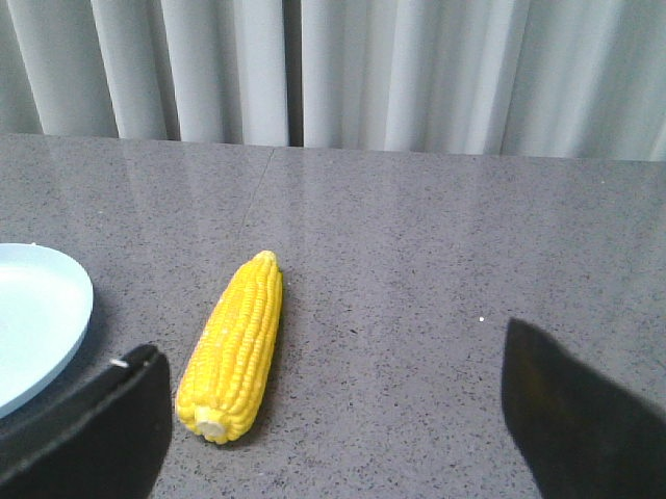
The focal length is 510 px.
For my lab report, what is the width of the corn, in meters? 0.051m
Please report the distance between the lens and the corn. Give it in meters. 0.329m
